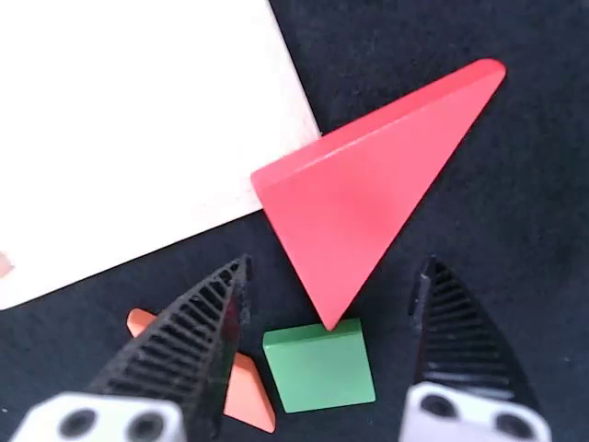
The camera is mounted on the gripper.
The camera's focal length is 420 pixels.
what depth is the large red triangle at pixel [368, 184] at 11.9 centimeters
From this vantage point, how far off is the green square at pixel [319, 366]? 15.4 centimeters
Nearer to camera: the spot at [376, 263], or the spot at [140, 392]? the spot at [140, 392]
What's the distance from my viewpoint to the spot at [511, 142]? 12.6 centimeters
If I'm looking through this camera, how far away is the spot at [445, 110]? 11.1 centimeters
Measure how far the green square at pixel [319, 366] and the large red triangle at pixel [368, 184] are from each other. 7.4 centimeters
